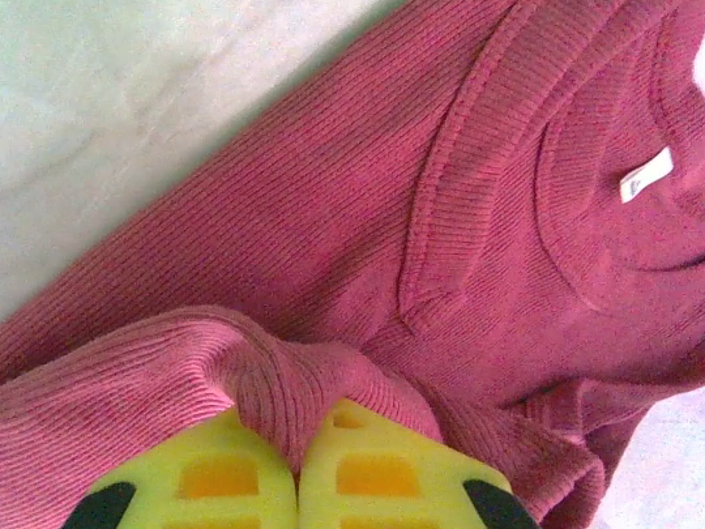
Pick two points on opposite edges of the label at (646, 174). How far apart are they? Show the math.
True size ≈ 2.2 cm
Opposite edges: (620, 193), (672, 157)
Size in the image = √((672 - 620)² + (193 - 157)²) = 63 px
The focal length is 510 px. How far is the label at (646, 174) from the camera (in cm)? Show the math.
Depth = focal length × true size / size in the image = 510 × 2.2 / 63 = 17.8 cm
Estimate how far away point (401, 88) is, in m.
0.128
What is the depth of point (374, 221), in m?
0.141
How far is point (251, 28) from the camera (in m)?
0.113
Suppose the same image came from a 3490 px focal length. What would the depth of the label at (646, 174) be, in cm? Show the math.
Depth = focal length × true size / size in the image = 3490 × 2.2 / 63 = 121.9 cm
